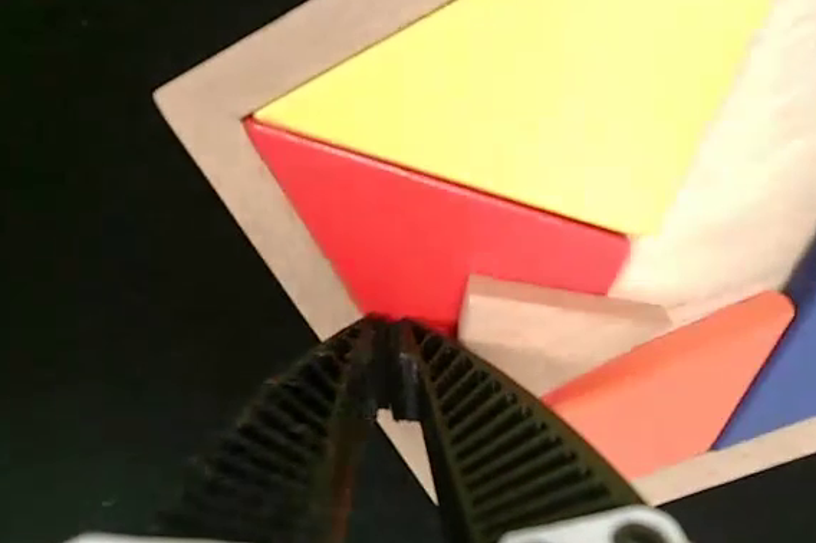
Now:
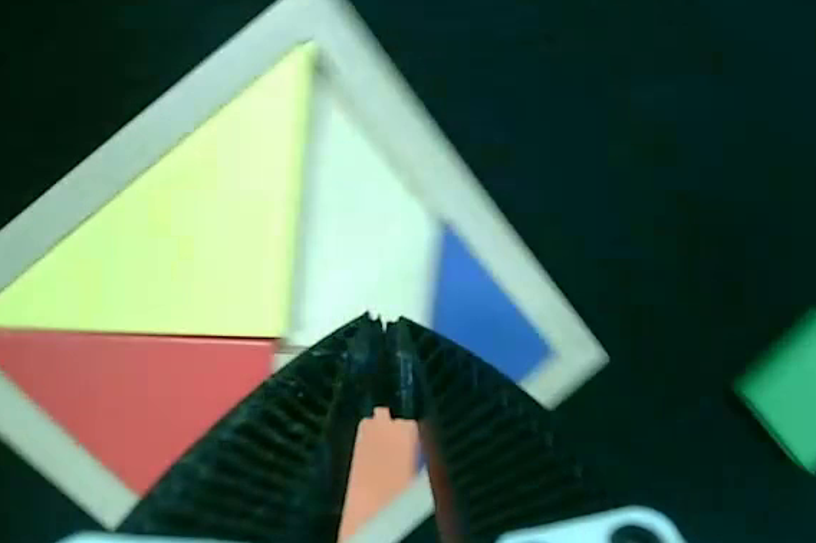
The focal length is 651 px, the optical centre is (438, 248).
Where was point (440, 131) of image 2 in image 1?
out of view
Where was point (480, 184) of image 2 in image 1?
out of view
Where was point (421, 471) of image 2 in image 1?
[723, 459]
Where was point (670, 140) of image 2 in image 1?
out of view
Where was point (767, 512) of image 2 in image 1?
out of view
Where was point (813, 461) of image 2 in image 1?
out of view
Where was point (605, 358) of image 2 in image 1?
out of view
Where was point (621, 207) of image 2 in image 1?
out of view
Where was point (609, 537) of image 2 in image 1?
on the gripper
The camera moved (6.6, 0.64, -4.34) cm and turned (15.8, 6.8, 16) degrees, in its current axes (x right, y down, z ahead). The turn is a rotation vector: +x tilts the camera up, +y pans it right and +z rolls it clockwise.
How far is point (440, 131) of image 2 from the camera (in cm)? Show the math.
Same point in image 1: out of view, so can't triangulate
Depth by eye ≈ 16.9 cm
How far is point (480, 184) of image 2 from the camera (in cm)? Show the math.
Same point in image 1: out of view, so can't triangulate
Depth by eye ≈ 17.3 cm
